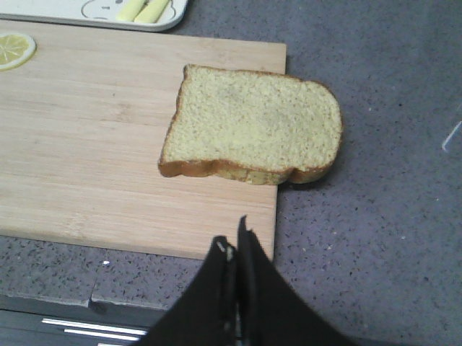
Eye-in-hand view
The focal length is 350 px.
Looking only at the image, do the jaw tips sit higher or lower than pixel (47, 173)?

lower

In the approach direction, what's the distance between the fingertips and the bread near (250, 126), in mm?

approximately 187 mm

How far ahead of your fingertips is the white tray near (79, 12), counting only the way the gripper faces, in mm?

approximately 368 mm

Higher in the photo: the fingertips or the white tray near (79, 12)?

the white tray near (79, 12)

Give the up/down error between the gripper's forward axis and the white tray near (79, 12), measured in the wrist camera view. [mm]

up: 91 mm

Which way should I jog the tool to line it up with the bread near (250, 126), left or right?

right

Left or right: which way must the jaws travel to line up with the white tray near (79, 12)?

left

